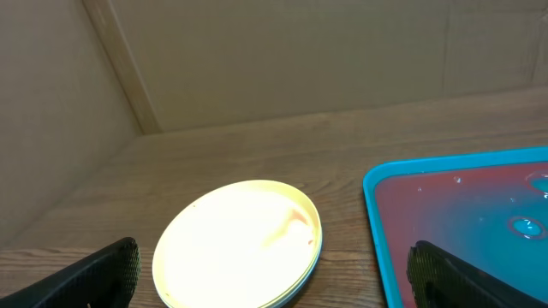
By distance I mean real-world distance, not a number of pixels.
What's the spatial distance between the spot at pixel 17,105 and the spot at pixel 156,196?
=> It comes to 30.5cm.
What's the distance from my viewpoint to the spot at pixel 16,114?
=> About 49.0cm.
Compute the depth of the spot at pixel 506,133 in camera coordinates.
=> The camera is 40.7cm from the spot at pixel 506,133.
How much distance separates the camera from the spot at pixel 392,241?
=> Depth: 28.7cm.
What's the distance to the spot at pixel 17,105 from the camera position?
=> That's 49.3cm.
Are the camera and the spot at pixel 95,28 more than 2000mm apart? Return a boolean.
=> false
